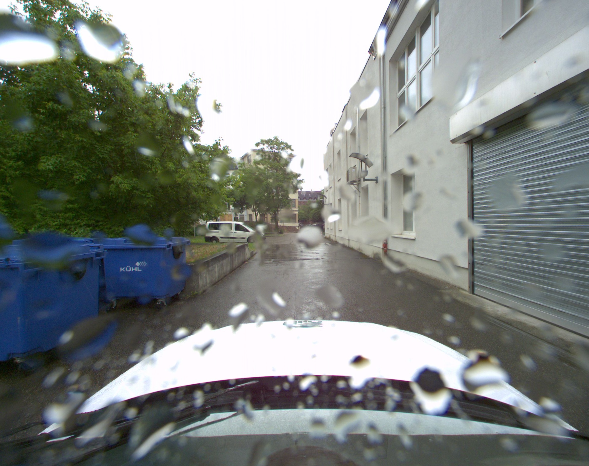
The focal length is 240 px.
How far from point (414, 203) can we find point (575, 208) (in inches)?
159

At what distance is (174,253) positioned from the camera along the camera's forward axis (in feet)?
15.0

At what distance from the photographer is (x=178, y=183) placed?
816 cm

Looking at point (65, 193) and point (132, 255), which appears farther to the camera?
point (65, 193)

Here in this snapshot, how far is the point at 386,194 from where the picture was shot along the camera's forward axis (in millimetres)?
9284

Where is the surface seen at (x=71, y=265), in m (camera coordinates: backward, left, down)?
(-2.96, 2.69, 0.38)

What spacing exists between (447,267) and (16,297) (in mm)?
7392

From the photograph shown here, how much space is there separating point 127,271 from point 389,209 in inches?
326

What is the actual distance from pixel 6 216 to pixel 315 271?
337 inches

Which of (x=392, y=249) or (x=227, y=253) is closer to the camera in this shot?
(x=227, y=253)

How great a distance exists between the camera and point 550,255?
11.3ft

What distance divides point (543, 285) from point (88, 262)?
6416 mm

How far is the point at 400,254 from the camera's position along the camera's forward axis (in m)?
8.31

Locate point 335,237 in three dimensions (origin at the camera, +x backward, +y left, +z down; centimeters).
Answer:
(-1955, -337, 31)

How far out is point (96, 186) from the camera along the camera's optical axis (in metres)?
7.97

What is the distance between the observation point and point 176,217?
32.0 feet

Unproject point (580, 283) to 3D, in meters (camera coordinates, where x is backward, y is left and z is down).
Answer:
(-3.09, -3.77, 0.65)

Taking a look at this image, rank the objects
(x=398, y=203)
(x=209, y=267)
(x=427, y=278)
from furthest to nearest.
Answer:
(x=398, y=203) → (x=427, y=278) → (x=209, y=267)

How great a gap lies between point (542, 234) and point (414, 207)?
3.64 m

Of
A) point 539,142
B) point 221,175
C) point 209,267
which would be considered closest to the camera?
point 539,142

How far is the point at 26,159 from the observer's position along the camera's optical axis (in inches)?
270

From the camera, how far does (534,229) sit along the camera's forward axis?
3.64m

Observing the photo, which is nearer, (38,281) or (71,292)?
(38,281)
